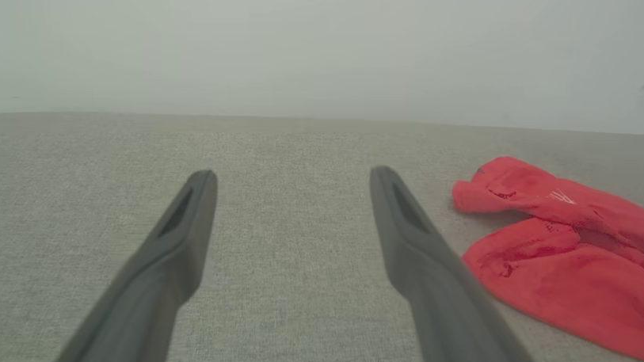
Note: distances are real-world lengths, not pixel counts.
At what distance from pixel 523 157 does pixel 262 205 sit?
0.990 ft

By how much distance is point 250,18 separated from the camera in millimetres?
550

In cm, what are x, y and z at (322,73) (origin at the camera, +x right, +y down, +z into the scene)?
(-0.2, -17.3, 61.4)

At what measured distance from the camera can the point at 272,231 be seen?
11.60 inches

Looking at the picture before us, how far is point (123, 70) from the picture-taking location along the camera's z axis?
1.880 ft

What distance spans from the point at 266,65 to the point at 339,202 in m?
0.346

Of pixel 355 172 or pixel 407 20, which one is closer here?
pixel 355 172

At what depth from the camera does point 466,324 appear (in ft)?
0.212

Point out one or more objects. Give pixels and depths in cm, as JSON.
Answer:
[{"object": "garment", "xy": [584, 283], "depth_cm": 26.6}]

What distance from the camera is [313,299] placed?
252mm

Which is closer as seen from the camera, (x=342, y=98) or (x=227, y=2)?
(x=227, y=2)

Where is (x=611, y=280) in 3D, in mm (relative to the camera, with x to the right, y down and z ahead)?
(192, 66, 263)

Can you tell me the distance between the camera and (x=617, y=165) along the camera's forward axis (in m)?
0.450

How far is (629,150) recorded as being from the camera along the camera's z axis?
494 millimetres

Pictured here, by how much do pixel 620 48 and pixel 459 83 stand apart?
0.289 meters

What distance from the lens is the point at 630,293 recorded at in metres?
0.258

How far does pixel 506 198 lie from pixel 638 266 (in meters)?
0.094
